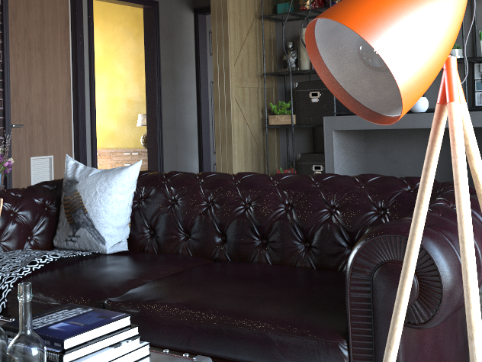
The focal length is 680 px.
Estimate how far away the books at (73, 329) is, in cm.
183.4
